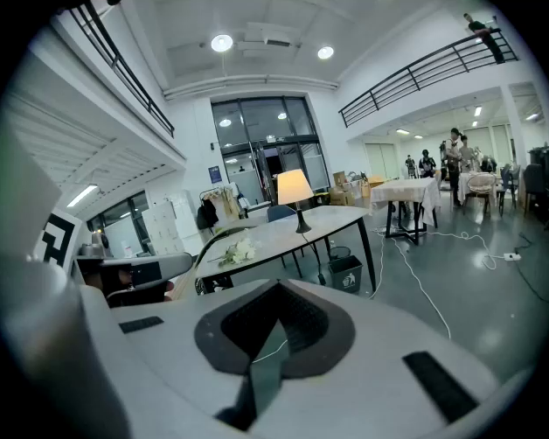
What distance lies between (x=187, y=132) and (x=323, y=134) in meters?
4.287

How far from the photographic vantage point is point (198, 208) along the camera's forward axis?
10.806 ft

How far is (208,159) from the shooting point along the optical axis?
10.780ft

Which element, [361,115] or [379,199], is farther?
[361,115]

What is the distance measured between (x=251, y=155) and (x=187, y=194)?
2.191m

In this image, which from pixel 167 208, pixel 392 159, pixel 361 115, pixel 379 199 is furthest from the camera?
pixel 392 159

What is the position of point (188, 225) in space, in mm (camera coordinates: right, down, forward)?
(-2149, 150, 2993)

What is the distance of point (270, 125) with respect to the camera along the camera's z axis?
12.567ft

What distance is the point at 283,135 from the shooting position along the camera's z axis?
396.2 cm

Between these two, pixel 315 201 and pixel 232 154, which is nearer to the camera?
pixel 232 154

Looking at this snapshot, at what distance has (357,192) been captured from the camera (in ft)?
13.030

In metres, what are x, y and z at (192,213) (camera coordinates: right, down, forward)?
(-2.064, -0.135, 3.058)

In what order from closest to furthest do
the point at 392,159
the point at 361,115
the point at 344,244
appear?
the point at 344,244 < the point at 361,115 < the point at 392,159

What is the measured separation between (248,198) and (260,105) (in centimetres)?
326.7

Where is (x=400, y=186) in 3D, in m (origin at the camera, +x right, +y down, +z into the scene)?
(1.415, -0.361, 1.113)

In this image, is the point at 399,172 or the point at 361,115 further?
the point at 399,172

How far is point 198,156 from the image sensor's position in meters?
3.197

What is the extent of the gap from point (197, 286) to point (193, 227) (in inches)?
87.93

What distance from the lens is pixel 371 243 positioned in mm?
1594

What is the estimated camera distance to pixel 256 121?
3.708 m

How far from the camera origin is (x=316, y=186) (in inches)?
174.74

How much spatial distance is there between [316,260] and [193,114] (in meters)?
4.918

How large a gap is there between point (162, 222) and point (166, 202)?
522mm
